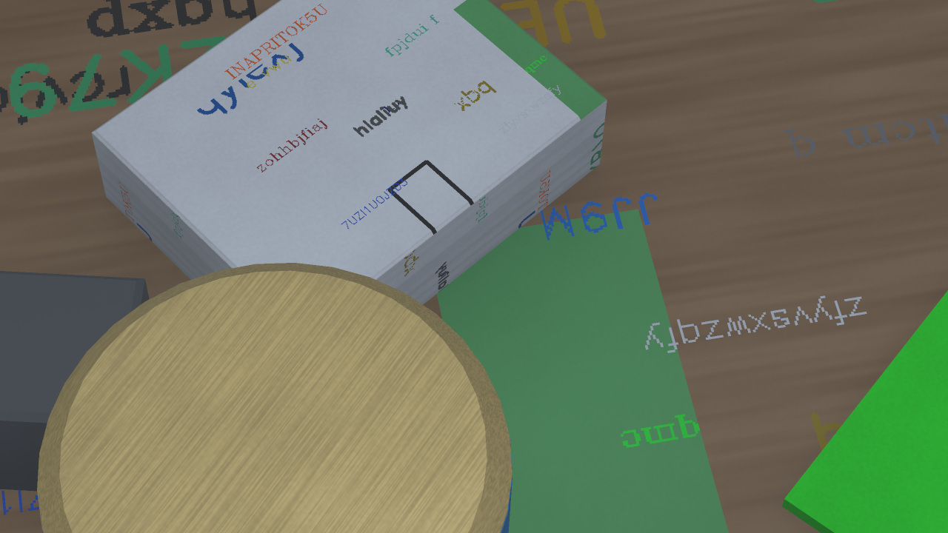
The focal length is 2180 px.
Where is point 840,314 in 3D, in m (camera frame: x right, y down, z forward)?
(0.081, 0.011, 0.480)

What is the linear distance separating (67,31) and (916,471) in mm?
222

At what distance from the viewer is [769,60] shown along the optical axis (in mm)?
517

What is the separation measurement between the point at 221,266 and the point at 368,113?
0.156 feet

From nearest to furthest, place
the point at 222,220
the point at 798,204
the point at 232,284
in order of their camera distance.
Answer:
the point at 232,284
the point at 222,220
the point at 798,204

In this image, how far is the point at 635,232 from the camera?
19.33 inches

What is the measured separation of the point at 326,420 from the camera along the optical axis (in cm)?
34.1

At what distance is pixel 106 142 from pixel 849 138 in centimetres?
17.0

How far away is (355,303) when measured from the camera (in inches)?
13.85

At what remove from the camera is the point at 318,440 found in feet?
1.11

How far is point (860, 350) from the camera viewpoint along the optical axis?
0.48 meters

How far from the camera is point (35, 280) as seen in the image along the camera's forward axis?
1.450 feet

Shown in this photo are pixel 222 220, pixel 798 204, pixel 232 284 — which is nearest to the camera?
pixel 232 284

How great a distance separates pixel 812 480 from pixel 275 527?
6.30 inches

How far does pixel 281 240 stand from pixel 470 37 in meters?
0.07

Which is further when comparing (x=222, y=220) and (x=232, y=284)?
(x=222, y=220)

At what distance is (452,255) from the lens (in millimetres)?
473

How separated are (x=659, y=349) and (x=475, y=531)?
0.15 meters

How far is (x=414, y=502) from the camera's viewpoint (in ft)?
1.09

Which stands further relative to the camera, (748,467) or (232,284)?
(748,467)

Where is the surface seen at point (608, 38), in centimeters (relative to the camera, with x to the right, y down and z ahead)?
(3.2, -5.4, 52.0)

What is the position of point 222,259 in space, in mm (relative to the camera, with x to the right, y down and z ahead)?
(-52, -1, 455)
